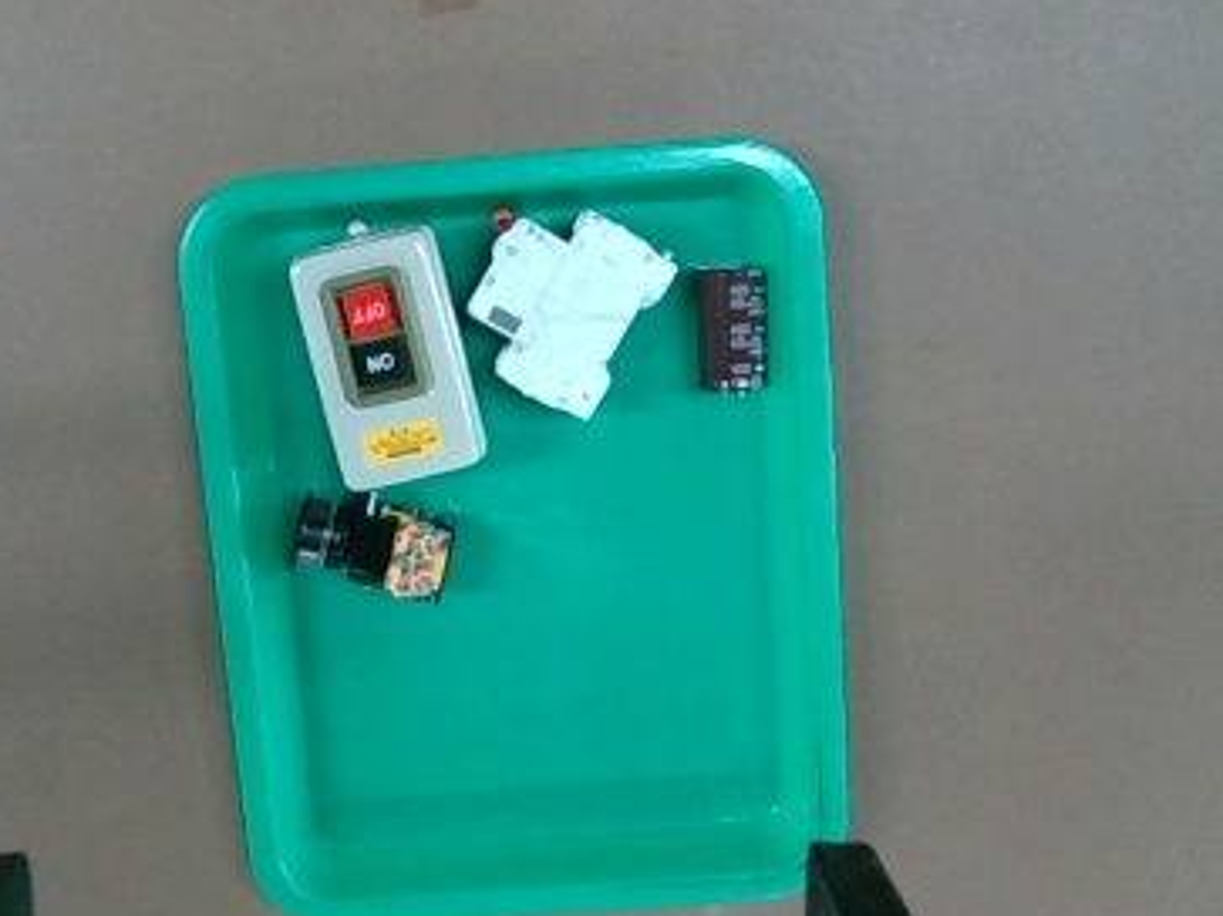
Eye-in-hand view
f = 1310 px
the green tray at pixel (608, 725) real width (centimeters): 26
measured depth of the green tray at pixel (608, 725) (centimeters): 59
